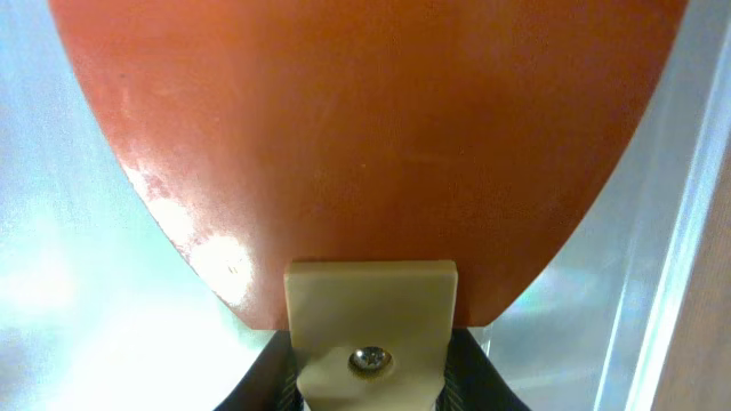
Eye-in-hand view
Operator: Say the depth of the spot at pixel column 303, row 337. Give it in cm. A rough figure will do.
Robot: Approximately 7 cm.
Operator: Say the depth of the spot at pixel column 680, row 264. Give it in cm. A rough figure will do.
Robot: Approximately 23 cm.
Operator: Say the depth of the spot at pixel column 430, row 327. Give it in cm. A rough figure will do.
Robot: Approximately 7 cm.
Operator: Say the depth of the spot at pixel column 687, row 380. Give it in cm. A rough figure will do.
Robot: Approximately 26 cm.
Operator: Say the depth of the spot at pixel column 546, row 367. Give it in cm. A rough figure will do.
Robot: Approximately 24 cm.
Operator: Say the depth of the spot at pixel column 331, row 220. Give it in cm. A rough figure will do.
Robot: Approximately 7 cm.
